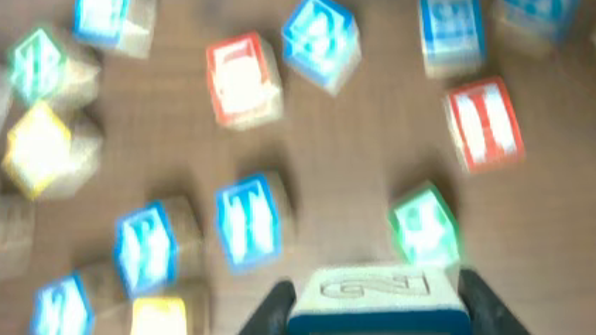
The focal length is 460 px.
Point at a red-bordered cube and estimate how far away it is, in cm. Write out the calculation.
Pixel: (476, 103)
Edges: (452, 135), (514, 116)
Span in pixels = sqrt((514 - 452)**2 + (135 - 116)**2) = 65 px
Actual span ~ 3.3 cm
Distance from the camera = focal length * actual span / span in pixels = 460 * 3.3 / 65 = 23.4 cm
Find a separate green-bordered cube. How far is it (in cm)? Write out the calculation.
Pixel: (422, 222)
Edges: (404, 196), (445, 265)
Span in pixels = sqrt((445 - 404)**2 + (265 - 196)**2) = 80 px
Actual span ~ 4.2 cm
Distance from the camera = focal length * actual span / span in pixels = 460 * 4.2 / 80 = 24.1 cm
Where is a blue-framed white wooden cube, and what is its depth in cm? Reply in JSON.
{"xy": [379, 330], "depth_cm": 7.0}
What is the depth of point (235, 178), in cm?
27.7
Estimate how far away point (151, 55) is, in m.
0.285
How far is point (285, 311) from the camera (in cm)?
7.7
